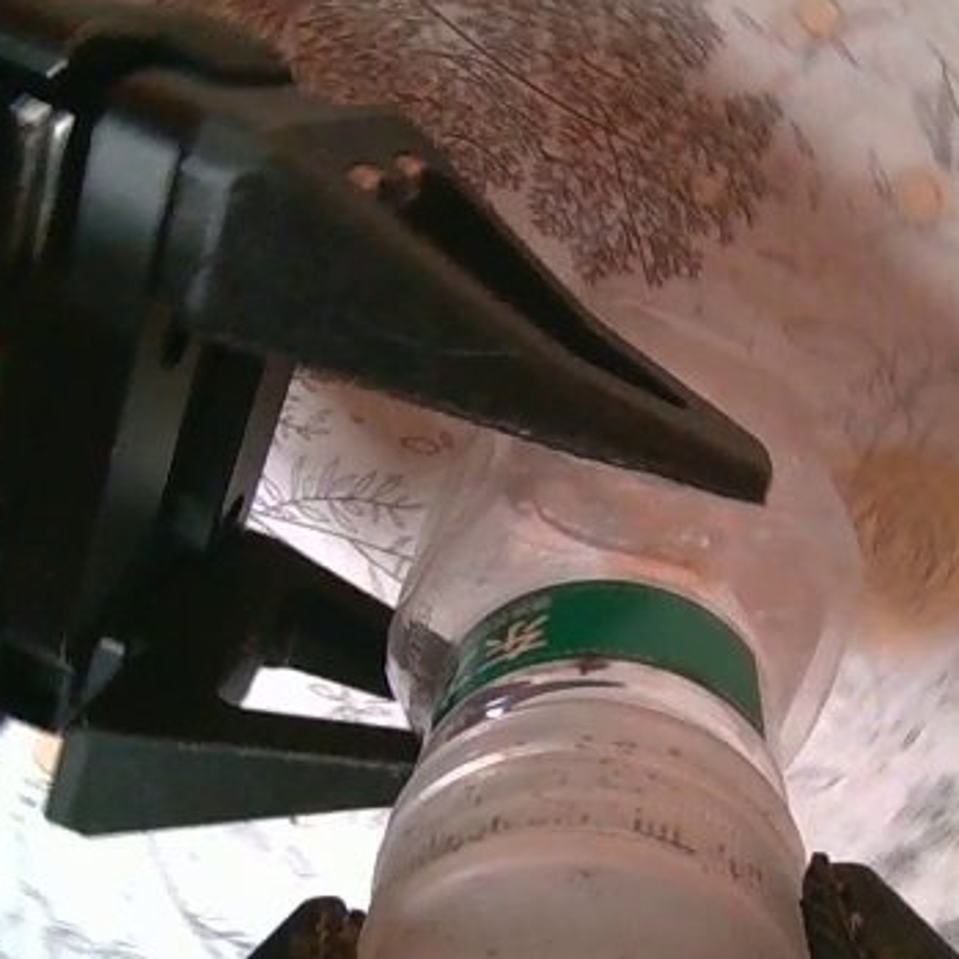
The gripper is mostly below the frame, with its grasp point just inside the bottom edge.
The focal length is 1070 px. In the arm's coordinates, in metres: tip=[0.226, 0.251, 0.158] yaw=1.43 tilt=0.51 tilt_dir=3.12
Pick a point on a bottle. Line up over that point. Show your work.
Bottle: pixel (616, 647)
Where the gripper would land: (578, 934)
Gap right in the picture: about 0.003 m
Gap up in the picture: about 0.026 m
Picture right, in the arm's axes = (cos(yaw), sin(yaw)) = (cos(1.43), sin(1.43)) = (0.140, 0.990)
Picture up, in the arm's axes = (-sin(yaw), cos(yaw)) = (-0.990, 0.140)
Move = gap right * picture right + gap up * picture up = 0.003 * (0.140, 0.990) + 0.026 * (-0.990, 0.140) = (-0.025, 0.007) m
New position = tip + move = (0.226, 0.251) + (-0.025, 0.007) = (0.201, 0.258) m
Distance to move = sqrt((-0.025)^2 + 0.007^2) = 0.026 m
Lined up to begin with (within 0.02 m)? 0.026 >= 0.02, so no
